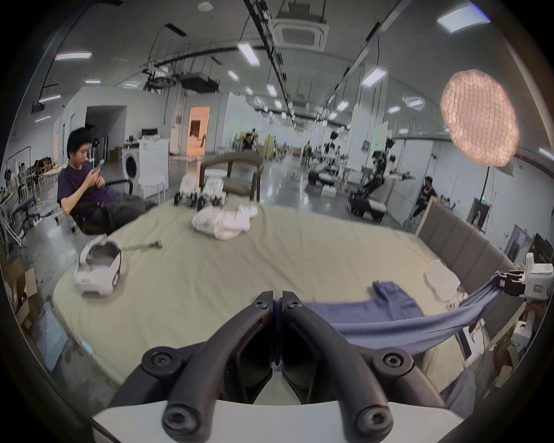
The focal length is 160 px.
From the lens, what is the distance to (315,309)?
437 mm

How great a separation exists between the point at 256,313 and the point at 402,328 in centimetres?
52.1

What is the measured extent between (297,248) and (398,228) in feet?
9.028

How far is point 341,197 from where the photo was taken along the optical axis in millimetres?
3694

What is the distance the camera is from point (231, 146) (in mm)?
6417

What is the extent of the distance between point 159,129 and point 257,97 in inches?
186.35

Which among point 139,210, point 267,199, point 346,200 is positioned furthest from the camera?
point 346,200

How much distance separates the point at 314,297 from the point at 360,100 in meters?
6.801

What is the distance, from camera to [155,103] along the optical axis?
14.453ft

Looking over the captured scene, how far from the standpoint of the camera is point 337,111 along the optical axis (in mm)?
6085

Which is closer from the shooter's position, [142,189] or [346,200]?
[142,189]

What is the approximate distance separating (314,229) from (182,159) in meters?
6.327

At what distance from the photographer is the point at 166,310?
0.334m

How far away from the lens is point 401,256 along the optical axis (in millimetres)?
777

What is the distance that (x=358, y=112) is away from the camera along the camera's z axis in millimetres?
4642

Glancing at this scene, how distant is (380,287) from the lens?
0.524m

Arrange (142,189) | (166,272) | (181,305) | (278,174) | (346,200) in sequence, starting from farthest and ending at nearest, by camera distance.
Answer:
(278,174) → (346,200) → (142,189) → (166,272) → (181,305)

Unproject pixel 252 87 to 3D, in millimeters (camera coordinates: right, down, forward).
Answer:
(-1169, -6238, 5845)

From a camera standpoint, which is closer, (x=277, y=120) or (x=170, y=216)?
(x=170, y=216)

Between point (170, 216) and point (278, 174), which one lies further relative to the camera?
point (278, 174)

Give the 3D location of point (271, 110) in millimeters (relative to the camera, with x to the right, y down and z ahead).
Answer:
(-279, -5258, 6586)

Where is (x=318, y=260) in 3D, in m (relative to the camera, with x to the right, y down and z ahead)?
(0.171, 0.164, 0.659)

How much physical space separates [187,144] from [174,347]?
26.252 feet
